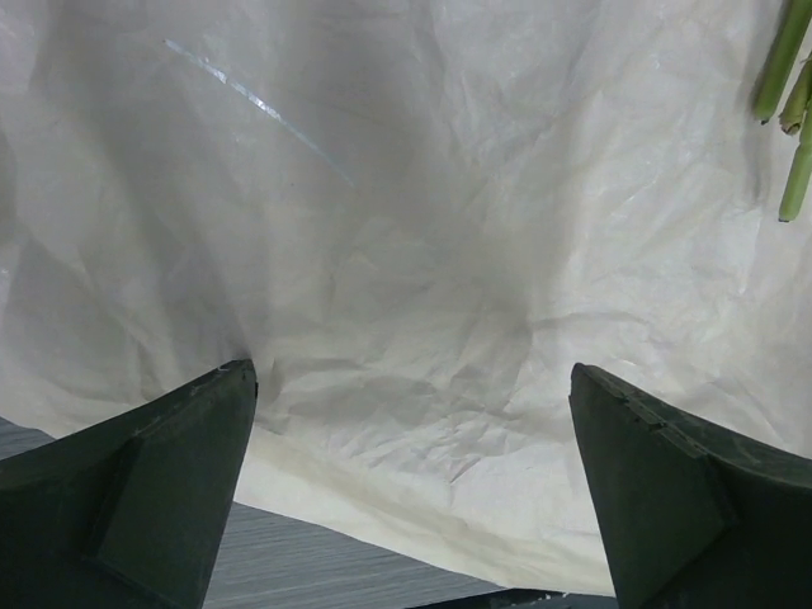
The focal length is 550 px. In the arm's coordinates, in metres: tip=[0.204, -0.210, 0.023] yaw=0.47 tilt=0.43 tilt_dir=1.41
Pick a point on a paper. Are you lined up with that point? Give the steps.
Paper: pixel (425, 199)
Where the gripper would land: (397, 349)
Gap right in the image ≈ 0.007 m
Gap up in the image ≈ 0.045 m
Image right, in the arm's axes = (cos(yaw), sin(yaw)) = (cos(0.47), sin(0.47)) = (0.892, 0.453)
Image up, in the arm's axes = (-sin(yaw), cos(yaw)) = (-0.453, 0.892)
Move = gap right × image right + gap up × image up = 0.007 × (0.892, 0.453) + 0.045 × (-0.453, 0.892) = (-0.014, 0.043) m
Target = tip + move = (0.204, -0.210) + (-0.014, 0.043) = (0.190, -0.167) m
Length of the move = √((-0.014)² + 0.043²) = 0.045 m
Lined up (within 0.02 m)? 0.045 ≥ 0.02, so no
